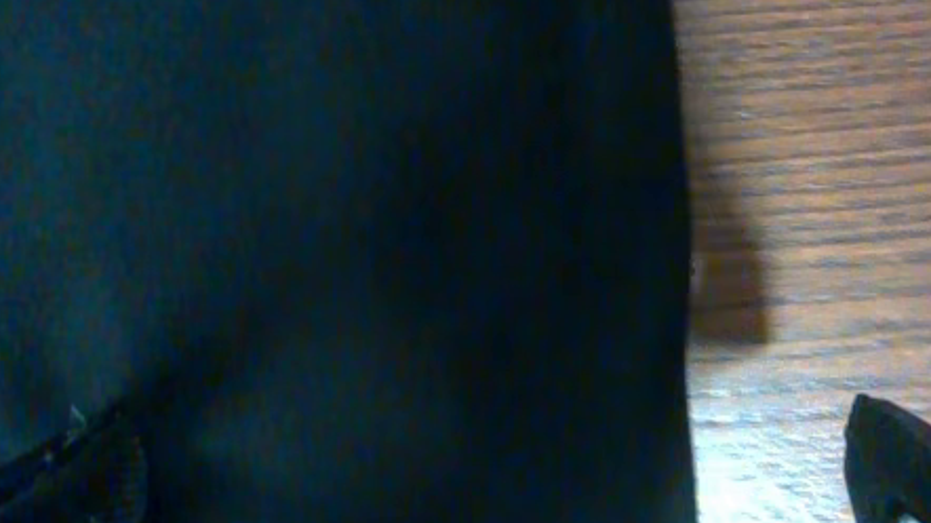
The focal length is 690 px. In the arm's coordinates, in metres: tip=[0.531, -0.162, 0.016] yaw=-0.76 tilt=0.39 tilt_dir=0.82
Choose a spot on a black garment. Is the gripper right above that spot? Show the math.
Black garment: pixel (241, 136)
Going straight down, the gripper lands at: (465, 408)
Gap right in the image ≈ -0.036 m
Gap up in the image ≈ 0.043 m
Image right, in the arm's axes = (cos(yaw), sin(yaw)) = (cos(-0.76), sin(-0.76)) = (0.725, -0.689)
Image up, in the arm's axes = (-sin(yaw), cos(yaw)) = (0.689, 0.725)
Move = gap right × image right + gap up × image up = -0.036 × (0.725, -0.689) + 0.043 × (0.689, 0.725) = (0.004, 0.056) m
Goal = tip + move = (0.531, -0.162) + (0.004, 0.056) = (0.535, -0.106) m
Length of the move = √(0.004² + 0.056²) = 0.056 m
Lined up (within 0.02 m)? 0.056 ≥ 0.02, so no
